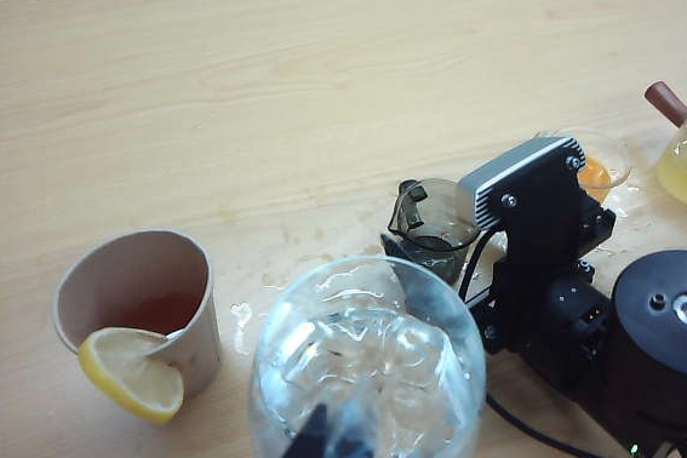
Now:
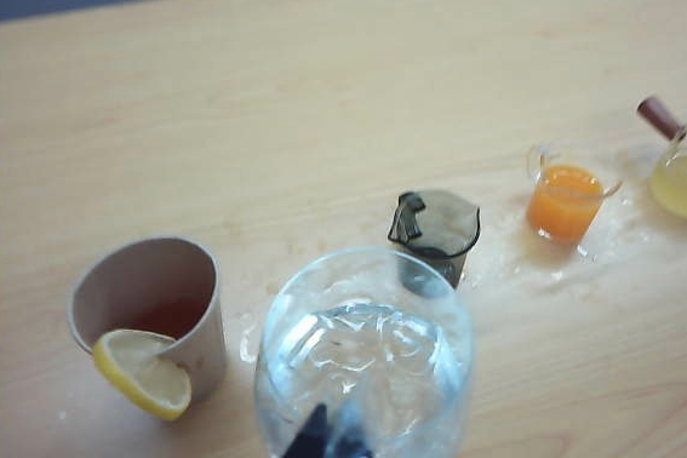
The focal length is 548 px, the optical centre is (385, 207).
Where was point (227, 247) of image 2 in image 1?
[221, 237]
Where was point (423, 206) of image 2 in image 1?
[424, 195]
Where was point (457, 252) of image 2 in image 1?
[459, 243]
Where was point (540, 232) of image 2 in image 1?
hidden
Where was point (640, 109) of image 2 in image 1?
[647, 95]
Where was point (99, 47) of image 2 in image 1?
[88, 26]
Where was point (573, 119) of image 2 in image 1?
[579, 103]
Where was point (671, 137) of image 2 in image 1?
[680, 123]
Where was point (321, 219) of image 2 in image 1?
[319, 208]
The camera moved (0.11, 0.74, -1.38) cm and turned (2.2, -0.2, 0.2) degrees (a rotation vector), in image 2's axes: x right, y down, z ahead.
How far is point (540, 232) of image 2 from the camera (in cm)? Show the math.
Same point in image 1: hidden, so can't triangulate
Depth ~ 44.4 cm
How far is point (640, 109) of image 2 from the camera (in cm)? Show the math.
Same point in image 1: (647, 95)
Lens distortion: small
Corrected for the turn = (647, 95) rotated by (-2.2, 0.2, -0.2) degrees = (647, 116)
Parallax in x = 647 - 640 = 7 px, too small to triangulate
Depth ~ 49.5 cm
